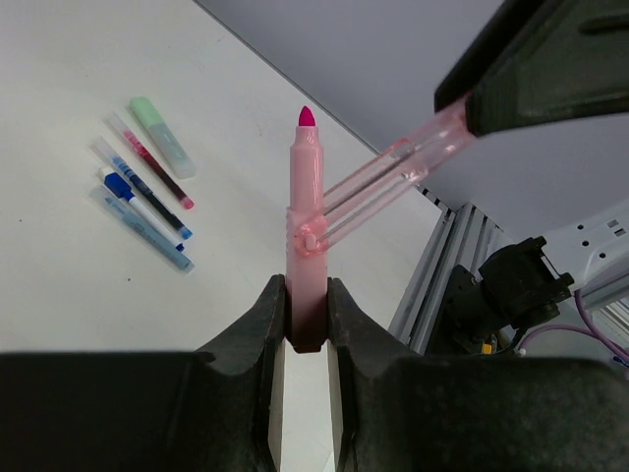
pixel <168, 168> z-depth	16.8 in
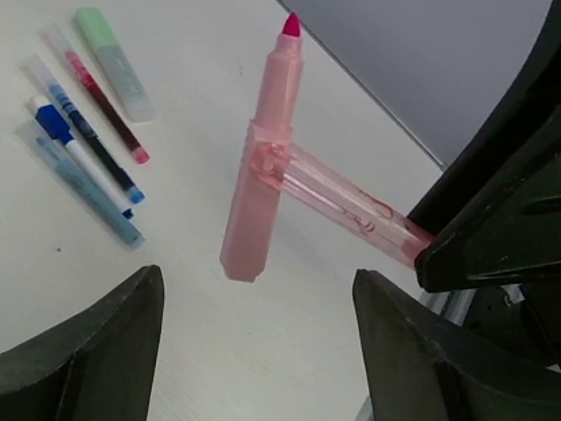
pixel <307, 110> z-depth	23.2 in
